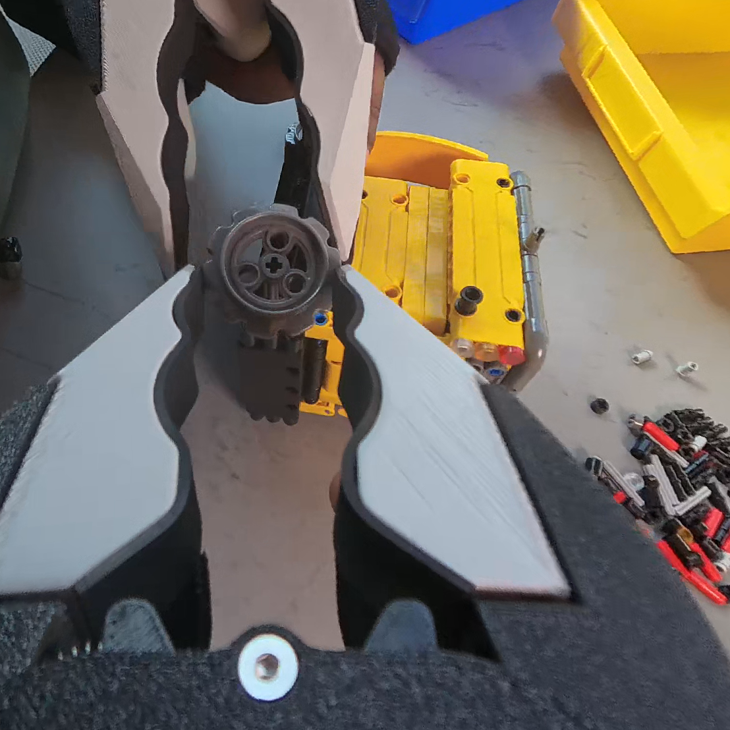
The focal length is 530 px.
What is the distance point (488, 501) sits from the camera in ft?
0.258

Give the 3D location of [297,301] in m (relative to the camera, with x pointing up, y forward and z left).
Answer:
(0.018, 0.145, 0.020)

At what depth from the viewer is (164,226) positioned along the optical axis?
0.499 ft

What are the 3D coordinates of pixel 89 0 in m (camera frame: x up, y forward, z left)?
(0.115, 0.145, 0.086)

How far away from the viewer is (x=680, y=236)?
336mm

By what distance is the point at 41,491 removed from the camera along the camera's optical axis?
0.068 meters

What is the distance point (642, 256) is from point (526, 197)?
17.5cm

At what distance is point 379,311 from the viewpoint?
0.116m

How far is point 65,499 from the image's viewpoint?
0.224 ft

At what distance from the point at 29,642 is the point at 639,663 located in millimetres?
65

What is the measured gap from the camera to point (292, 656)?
5.5cm

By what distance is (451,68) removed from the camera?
1.328ft

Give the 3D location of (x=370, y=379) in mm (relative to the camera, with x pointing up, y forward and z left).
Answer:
(-2, 100, 0)

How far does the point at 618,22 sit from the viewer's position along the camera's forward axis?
0.415 meters

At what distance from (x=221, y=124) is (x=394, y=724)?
34.8 centimetres
